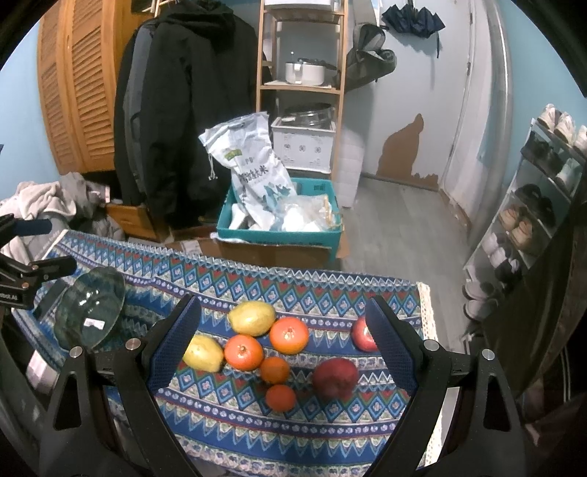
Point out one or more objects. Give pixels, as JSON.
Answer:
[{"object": "bowl", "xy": [90, 306]}]

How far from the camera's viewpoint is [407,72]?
1.024 m

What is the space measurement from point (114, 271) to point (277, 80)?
2.892ft

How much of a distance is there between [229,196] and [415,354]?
71.4cm

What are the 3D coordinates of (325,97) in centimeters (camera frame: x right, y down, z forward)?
(18.5, -62.9, 86.4)

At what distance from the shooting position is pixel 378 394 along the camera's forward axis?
0.292m

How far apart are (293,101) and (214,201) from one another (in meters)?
0.590

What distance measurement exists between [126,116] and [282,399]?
85.9 cm

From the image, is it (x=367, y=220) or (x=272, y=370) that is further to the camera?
(x=367, y=220)

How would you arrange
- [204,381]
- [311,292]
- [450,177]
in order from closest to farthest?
1. [204,381]
2. [311,292]
3. [450,177]

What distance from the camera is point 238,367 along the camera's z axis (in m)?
0.311

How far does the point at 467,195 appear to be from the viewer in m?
1.229

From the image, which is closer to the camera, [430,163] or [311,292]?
[311,292]

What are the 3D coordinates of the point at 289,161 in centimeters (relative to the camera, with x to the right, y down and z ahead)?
(1.9, -27.7, 79.4)

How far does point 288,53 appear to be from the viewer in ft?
2.519

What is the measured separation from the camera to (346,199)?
1269 millimetres

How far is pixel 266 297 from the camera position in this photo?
0.438 meters

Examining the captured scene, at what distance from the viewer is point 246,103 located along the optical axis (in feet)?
2.241
